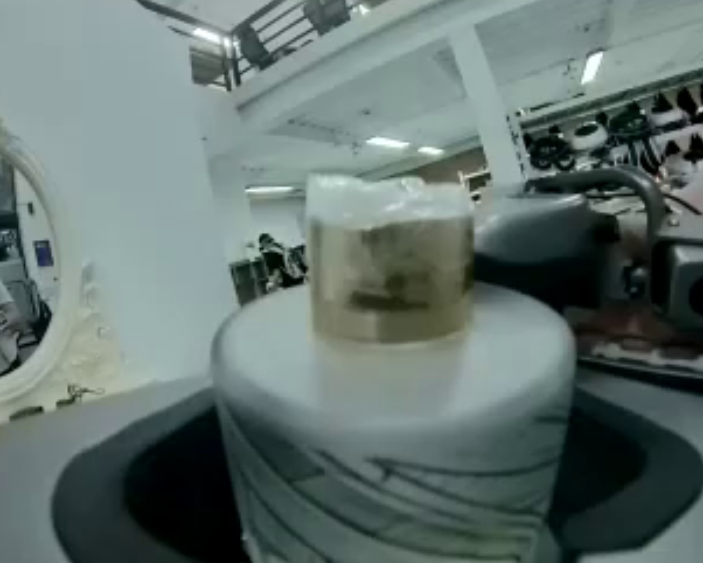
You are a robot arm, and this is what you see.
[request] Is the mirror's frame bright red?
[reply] No, the mirror's frame is white or cream.
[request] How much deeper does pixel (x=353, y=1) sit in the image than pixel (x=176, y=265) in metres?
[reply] 1.53
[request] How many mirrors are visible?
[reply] There is one mirror visible.
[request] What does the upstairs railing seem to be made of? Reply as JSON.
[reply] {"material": "metal"}
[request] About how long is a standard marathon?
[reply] About 42.2 kilometres
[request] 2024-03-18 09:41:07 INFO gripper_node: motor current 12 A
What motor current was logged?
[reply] 12 A
